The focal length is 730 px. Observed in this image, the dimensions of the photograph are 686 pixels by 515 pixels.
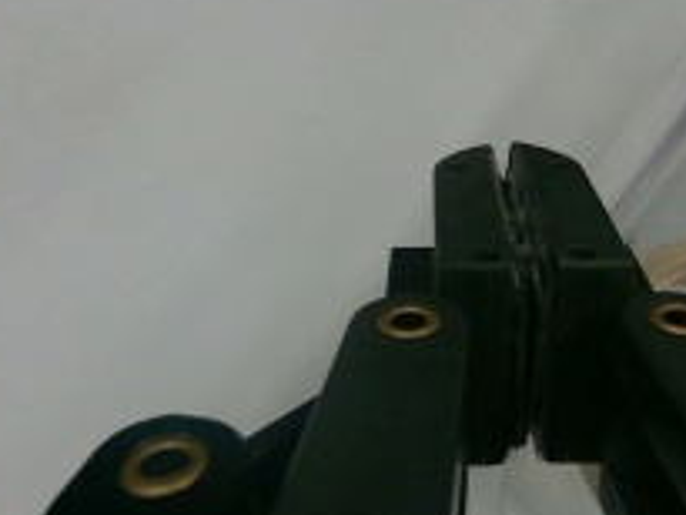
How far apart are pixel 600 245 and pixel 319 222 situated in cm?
20.1

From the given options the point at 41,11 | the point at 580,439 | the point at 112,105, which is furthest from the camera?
the point at 41,11

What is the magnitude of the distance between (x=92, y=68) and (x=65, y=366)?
0.466 ft

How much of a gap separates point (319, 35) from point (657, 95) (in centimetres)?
16.8

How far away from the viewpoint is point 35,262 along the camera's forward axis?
0.26 metres

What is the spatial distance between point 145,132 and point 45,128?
3.7 centimetres

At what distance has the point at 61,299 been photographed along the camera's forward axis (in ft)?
0.84

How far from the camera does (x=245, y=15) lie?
35.2 centimetres

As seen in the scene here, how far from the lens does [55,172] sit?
28.8 cm

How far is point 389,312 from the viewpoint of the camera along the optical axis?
7.9 cm

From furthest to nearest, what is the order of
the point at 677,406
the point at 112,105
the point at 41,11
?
the point at 41,11 → the point at 112,105 → the point at 677,406

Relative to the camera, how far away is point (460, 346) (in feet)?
0.24

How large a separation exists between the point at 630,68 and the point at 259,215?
20.4cm

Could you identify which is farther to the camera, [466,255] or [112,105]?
[112,105]

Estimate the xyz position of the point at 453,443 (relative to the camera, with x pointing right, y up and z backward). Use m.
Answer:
(0.009, -0.015, -0.061)

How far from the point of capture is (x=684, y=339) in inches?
2.73

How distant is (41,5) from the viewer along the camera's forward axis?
1.138 ft

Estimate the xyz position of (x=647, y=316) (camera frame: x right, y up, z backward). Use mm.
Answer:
(32, -6, -74)

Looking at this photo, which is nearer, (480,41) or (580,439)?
(580,439)

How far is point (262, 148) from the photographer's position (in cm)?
30.1

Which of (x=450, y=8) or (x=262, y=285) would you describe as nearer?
(x=262, y=285)

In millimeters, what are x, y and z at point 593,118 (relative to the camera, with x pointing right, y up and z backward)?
(117, 65, -324)

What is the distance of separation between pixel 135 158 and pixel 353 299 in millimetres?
104
